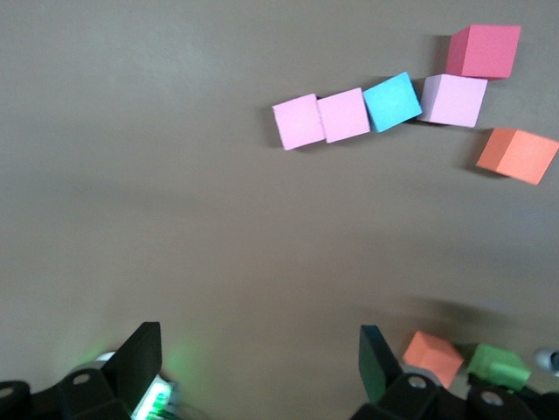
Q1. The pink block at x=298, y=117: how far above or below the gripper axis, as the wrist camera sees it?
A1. 6.6 inches up

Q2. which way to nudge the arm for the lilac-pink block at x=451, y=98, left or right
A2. Right

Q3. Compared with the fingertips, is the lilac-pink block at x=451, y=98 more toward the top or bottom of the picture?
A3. Top

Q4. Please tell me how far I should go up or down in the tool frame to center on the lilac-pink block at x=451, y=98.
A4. 7.4 inches up

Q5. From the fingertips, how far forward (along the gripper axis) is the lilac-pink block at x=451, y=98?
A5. About 11.6 inches

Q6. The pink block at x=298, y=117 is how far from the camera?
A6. About 18.4 inches

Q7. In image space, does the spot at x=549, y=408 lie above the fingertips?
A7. No

